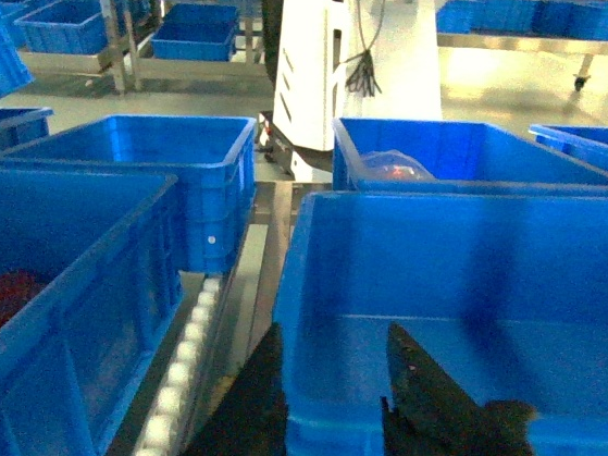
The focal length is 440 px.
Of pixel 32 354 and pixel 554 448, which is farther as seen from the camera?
pixel 32 354

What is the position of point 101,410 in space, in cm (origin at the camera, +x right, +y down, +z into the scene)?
(-17.2, 15.6, 36.6)

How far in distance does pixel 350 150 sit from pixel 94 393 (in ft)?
1.66

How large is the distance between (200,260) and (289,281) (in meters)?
0.34

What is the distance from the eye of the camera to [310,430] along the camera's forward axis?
210 millimetres

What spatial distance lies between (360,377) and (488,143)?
2.245 feet

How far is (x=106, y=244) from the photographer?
357 mm

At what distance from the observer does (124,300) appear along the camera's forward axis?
1.362ft

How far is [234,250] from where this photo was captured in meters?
0.67

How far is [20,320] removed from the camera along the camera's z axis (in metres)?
0.25

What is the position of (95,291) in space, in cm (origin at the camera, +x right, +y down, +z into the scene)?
(-16.7, 5.1, 34.7)

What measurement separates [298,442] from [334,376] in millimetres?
257

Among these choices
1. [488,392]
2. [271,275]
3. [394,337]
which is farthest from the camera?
[271,275]

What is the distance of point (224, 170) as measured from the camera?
589 mm

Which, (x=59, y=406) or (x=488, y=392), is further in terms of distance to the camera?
(x=488, y=392)

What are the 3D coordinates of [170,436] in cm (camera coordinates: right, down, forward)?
(-12.2, 19.1, 39.4)

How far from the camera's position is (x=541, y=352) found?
50.6 centimetres

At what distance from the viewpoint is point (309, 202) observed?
18.69 inches

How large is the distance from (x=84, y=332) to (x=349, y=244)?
305mm

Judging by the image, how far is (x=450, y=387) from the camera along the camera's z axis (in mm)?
78

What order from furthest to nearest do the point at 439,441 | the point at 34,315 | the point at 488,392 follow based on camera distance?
the point at 488,392 > the point at 34,315 > the point at 439,441

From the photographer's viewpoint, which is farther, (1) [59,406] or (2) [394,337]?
(1) [59,406]
